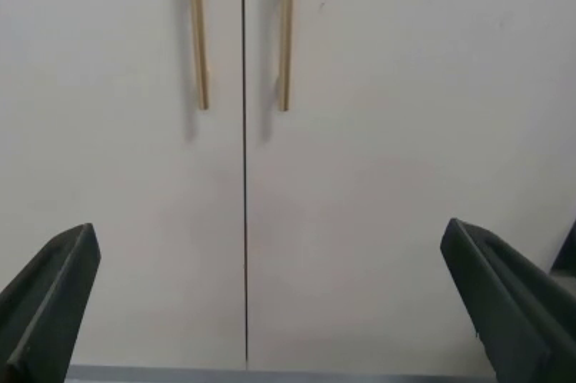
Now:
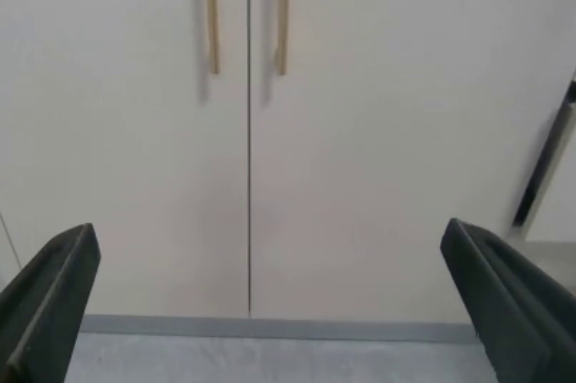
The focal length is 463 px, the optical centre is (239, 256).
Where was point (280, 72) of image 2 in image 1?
[282, 107]
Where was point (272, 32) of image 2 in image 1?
[272, 58]
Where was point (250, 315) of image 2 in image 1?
[248, 365]
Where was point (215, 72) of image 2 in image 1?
[204, 107]
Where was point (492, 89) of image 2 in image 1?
[535, 125]
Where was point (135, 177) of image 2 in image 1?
[113, 222]
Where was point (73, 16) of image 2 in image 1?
[32, 40]
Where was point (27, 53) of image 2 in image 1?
out of view
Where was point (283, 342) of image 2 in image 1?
out of view
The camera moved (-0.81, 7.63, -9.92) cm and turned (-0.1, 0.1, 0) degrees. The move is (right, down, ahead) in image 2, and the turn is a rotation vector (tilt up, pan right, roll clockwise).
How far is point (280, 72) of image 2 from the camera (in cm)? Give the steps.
Same point in image 1: (282, 107)
Lens distortion: small
Corrected for the turn = (282, 107) rotated by (0.1, -0.1, 0) degrees = (281, 106)
Parallax in y = 106 - 72 = 34 px
Pixels from centre = 106 - 256 = -150 px
Depth = (focal length * move down - pixels from centre * move ahead) / parallax = (463 * 7.63 - (-150) * (-9.92)) / 34 = (3532.69 - 1488) / 34 = 2044.69 / 34 = 60.1 cm
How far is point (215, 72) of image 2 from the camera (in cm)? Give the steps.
Same point in image 1: (204, 107)
Lens distortion: small
Corrected for the turn = (204, 107) rotated by (0.1, -0.1, 0) degrees = (203, 106)
Parallax in y = 106 - 72 = 34 px
Pixels from centre = 106 - 256 = -150 px
Depth = (focal length * move down - pixels from centre * move ahead) / parallax = (463 * 7.63 - (-150) * (-9.92)) / 34 = (3532.69 - 1488) / 34 = 2044.69 / 34 = 60.1 cm
